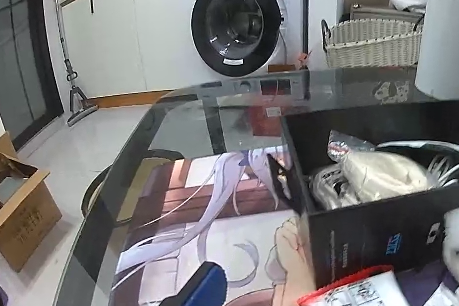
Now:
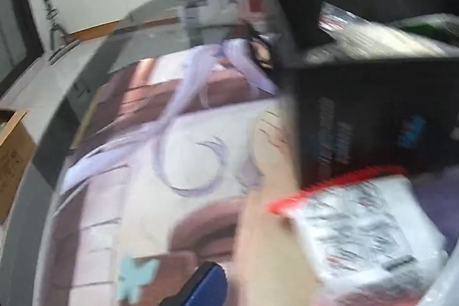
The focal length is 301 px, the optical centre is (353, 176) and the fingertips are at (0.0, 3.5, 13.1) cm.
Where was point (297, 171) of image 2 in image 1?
[312, 271]
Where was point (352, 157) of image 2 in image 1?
[353, 263]
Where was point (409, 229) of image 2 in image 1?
out of view
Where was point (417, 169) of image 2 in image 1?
[401, 267]
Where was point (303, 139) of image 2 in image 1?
[315, 254]
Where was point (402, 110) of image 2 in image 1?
[389, 230]
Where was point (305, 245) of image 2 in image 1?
out of view
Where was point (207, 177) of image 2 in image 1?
[243, 272]
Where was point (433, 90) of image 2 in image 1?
[407, 217]
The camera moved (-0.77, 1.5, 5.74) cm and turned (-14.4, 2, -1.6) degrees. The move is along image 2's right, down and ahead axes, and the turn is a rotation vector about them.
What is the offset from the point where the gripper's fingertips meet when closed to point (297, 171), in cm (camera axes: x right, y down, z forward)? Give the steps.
Match in image 1: (312, 271)
Lens distortion: too large to triangulate
Depth ~ 12.9 cm
Right of the camera = (x - centre x) * depth / focal length = (297 - 353) * 12.9 / 301 = -2.4 cm
Down from the camera = (y - centre y) * depth / focal length = (171 - 176) * 12.9 / 301 = -0.2 cm
From the fingertips = (right, down, depth) - fingertips = (-2.4, -0.2, 12.9) - (0.0, 3.5, 13.1) = (-2.4, -3.7, -0.2) cm
Between the fingers? no
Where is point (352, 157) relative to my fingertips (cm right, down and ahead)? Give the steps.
Match in image 1: (353, 263)
Lens distortion: too large to triangulate
Depth ~ 12.9 cm
Right of the camera = (x - centre x) * depth / focal length = (352 - 353) * 12.9 / 301 = 0.0 cm
Down from the camera = (y - centre y) * depth / focal length = (157 - 176) * 12.9 / 301 = -0.8 cm
From the fingertips = (right, down, depth) - fingertips = (0.0, -0.8, 12.9) - (0.0, 3.5, 13.1) = (0.0, -4.3, -0.2) cm
Between the fingers? no
